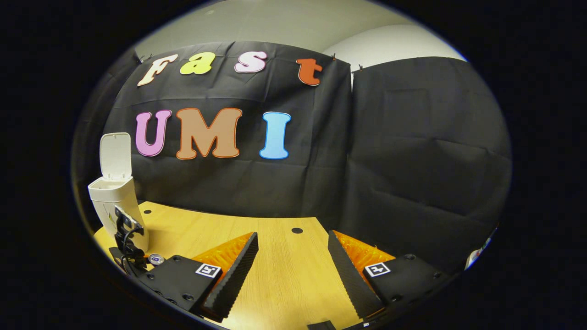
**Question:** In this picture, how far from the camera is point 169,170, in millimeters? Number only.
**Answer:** 648

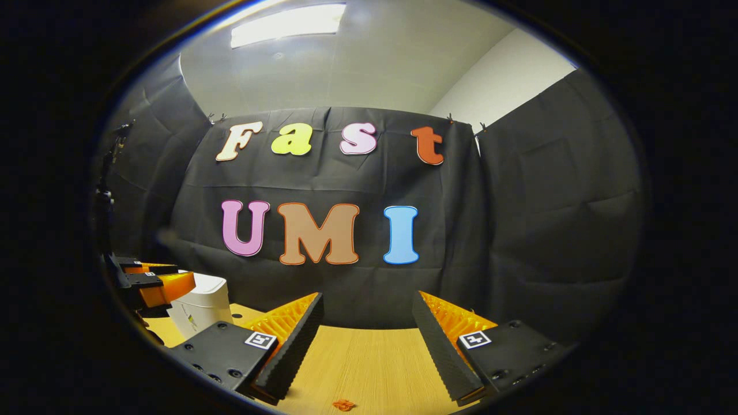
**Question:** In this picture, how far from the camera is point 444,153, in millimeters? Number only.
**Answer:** 980

